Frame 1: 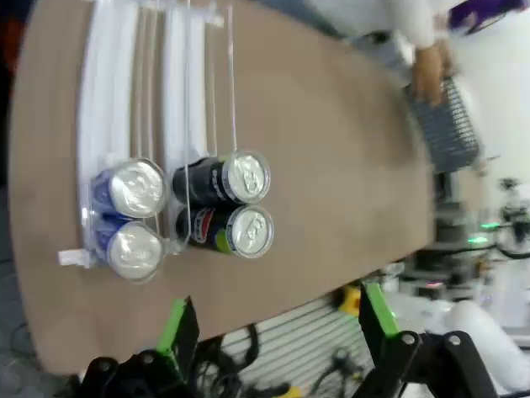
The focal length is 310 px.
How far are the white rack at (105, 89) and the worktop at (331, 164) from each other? About 46 centimeters apart.
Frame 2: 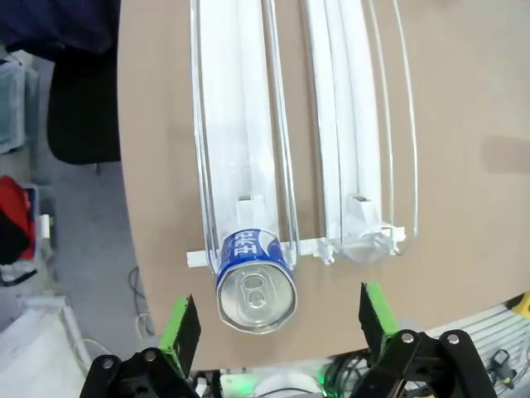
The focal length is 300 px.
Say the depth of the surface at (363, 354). 50 centimeters from the camera.
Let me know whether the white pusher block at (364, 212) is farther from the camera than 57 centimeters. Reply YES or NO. NO
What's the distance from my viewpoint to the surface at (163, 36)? Estimated at 28 centimeters.
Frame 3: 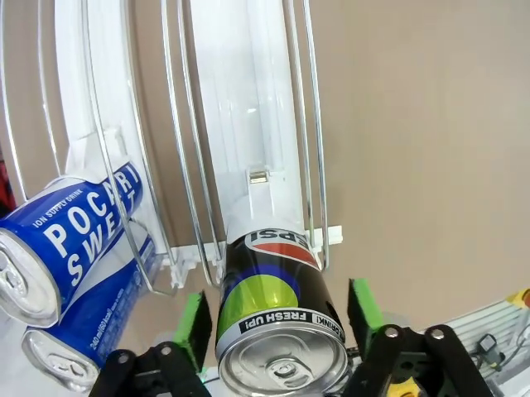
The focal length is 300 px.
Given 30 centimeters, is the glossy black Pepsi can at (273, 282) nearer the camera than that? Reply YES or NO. YES
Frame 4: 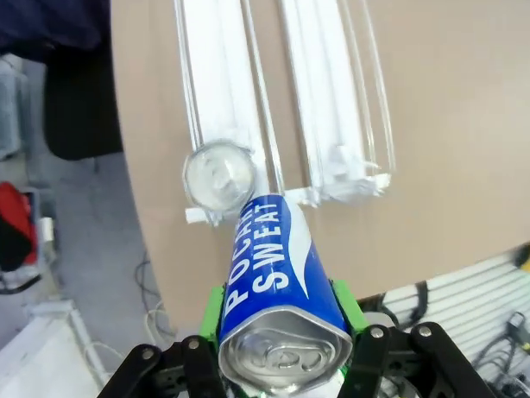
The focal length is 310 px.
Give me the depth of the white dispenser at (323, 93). Around 34 centimeters.
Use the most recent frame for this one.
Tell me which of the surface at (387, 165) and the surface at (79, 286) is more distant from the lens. The surface at (79, 286) is the farther one.
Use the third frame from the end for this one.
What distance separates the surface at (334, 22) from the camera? Roughly 28 centimeters.
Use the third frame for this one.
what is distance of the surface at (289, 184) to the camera Depth: 23 centimeters.
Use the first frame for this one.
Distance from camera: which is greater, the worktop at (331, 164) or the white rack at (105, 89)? The worktop.
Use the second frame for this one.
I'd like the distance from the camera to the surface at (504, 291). Somewhere near 37 centimeters.
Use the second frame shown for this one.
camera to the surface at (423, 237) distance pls That's 34 centimeters.
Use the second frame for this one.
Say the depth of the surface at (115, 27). Somewhere near 66 centimeters.
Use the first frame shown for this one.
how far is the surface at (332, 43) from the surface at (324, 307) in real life About 70 centimeters, straight-line.
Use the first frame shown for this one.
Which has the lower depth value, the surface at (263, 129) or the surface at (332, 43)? The nearer one is the surface at (263, 129).
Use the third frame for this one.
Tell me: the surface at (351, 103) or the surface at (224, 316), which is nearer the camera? The surface at (224, 316), I think.
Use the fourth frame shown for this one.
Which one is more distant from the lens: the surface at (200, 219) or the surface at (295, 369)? The surface at (200, 219) is further away.
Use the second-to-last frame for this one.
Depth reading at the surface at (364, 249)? Somewhere near 26 centimeters.
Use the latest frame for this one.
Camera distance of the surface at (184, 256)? It's about 37 centimeters away.
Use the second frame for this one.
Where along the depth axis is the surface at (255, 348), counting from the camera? Around 34 centimeters.
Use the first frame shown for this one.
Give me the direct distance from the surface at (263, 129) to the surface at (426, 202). About 76 centimeters.
